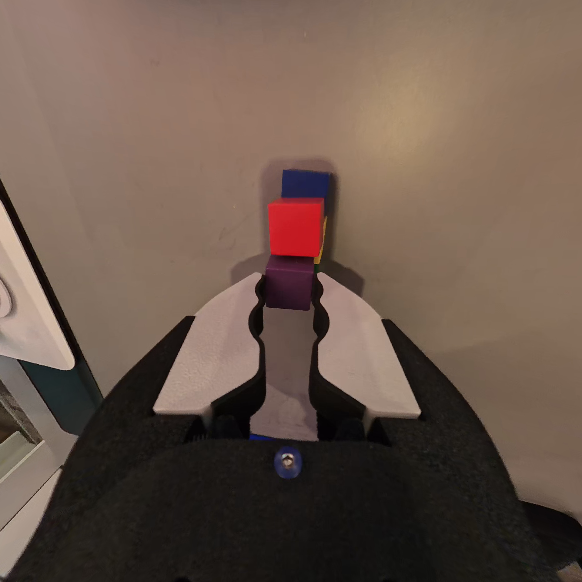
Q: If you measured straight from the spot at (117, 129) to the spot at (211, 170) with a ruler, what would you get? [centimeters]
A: Somewhere around 6.7 centimeters.
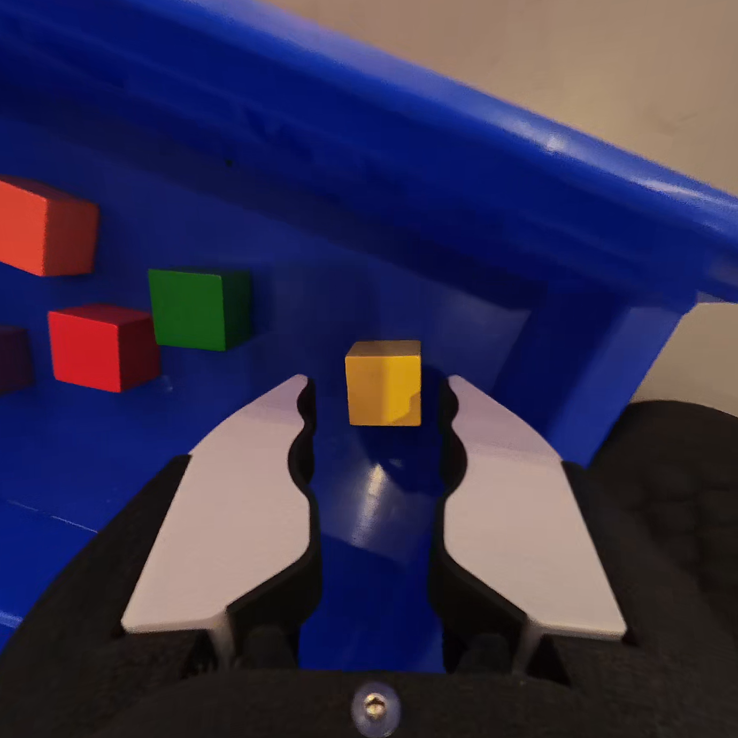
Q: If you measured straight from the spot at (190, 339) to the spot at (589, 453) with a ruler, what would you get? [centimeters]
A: Somewhere around 13.0 centimeters.
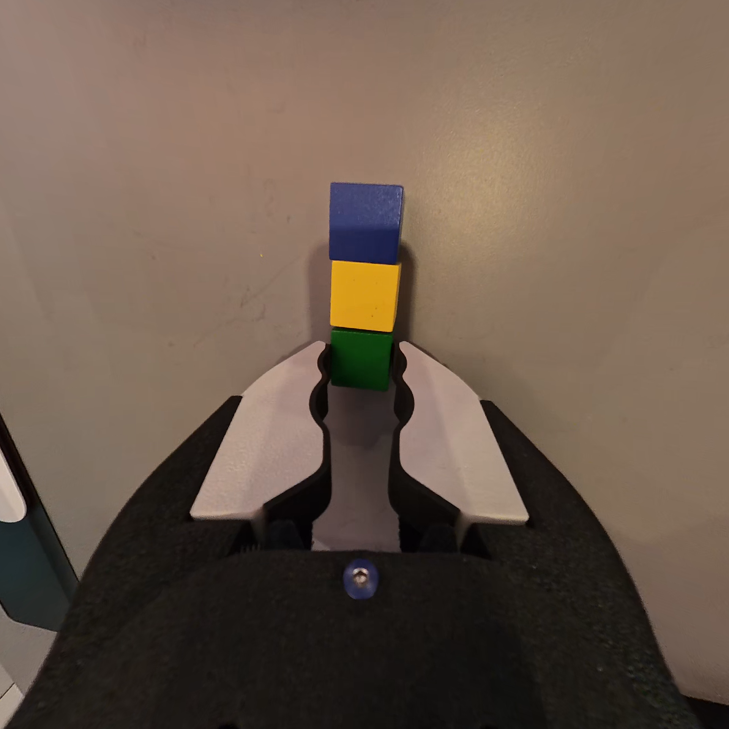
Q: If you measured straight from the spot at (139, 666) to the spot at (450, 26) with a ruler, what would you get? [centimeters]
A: Somewhere around 17.7 centimeters.
